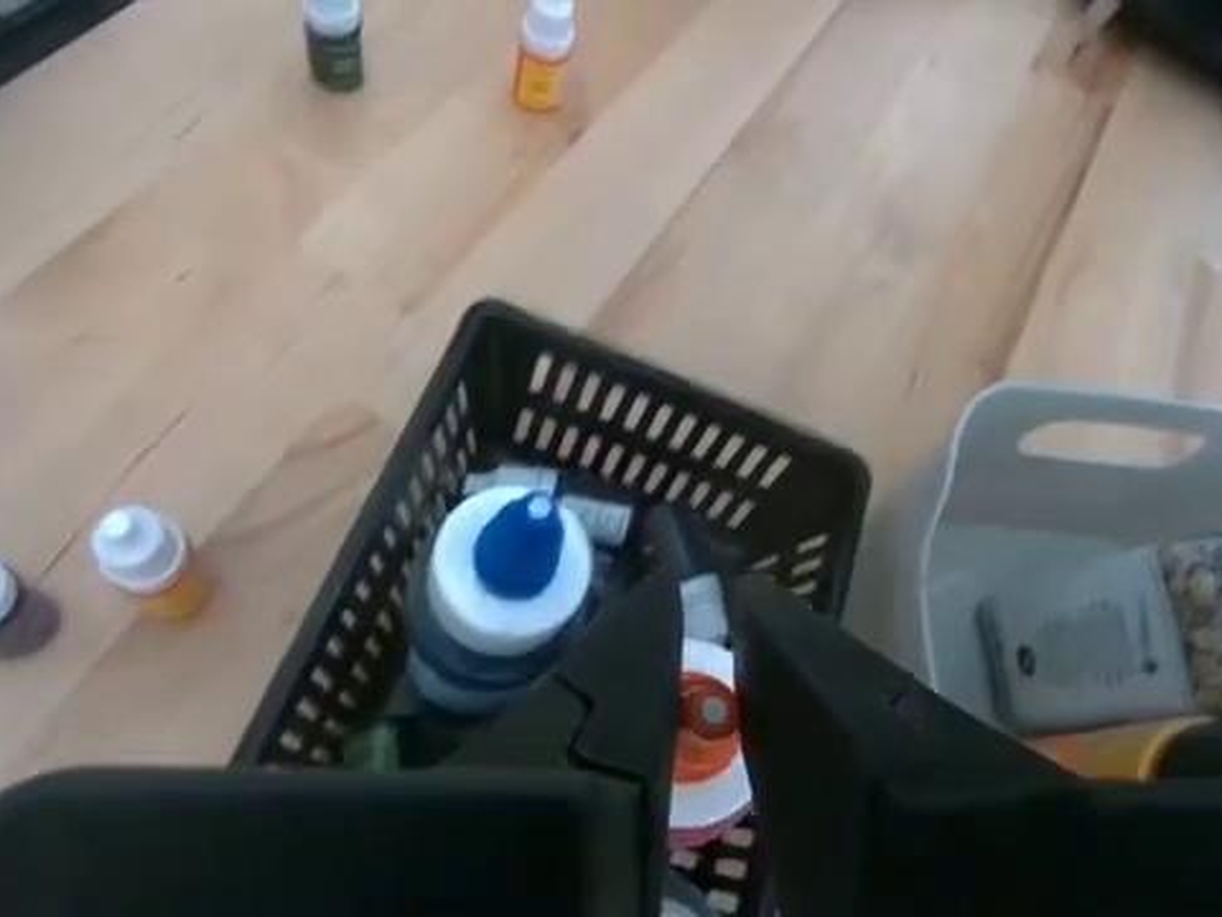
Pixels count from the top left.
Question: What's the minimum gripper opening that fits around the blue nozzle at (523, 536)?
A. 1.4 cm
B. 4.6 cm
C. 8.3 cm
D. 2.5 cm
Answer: A.

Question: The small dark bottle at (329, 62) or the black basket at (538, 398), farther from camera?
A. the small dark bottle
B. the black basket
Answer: A.

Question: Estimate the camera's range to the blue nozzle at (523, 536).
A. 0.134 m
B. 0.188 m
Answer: A.

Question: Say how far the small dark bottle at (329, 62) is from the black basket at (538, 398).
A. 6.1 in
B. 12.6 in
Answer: A.

